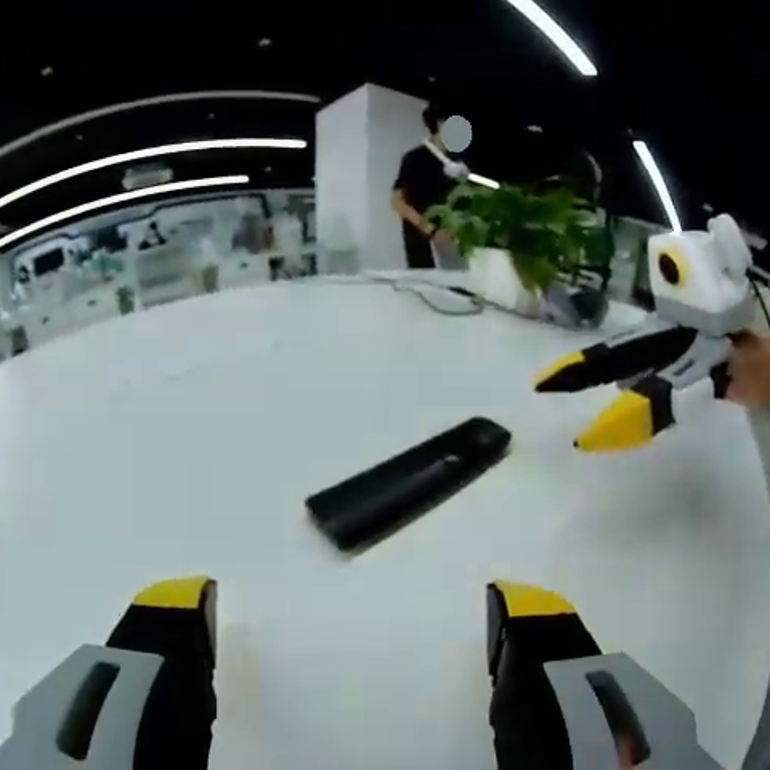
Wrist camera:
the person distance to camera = 1237 millimetres
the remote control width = 38 millimetres
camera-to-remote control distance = 190 millimetres
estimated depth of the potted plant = 514 millimetres
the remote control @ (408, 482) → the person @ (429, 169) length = 1574 millimetres
